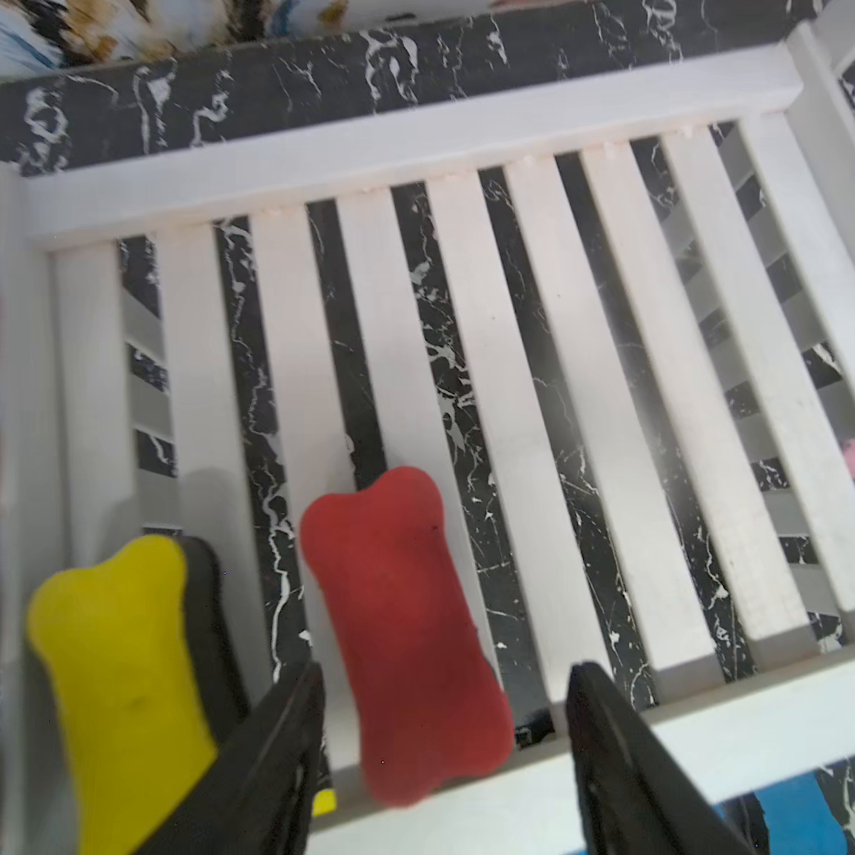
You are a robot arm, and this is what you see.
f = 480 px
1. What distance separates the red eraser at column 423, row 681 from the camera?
around 11.2 cm
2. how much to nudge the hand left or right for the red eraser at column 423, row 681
0.6 cm left
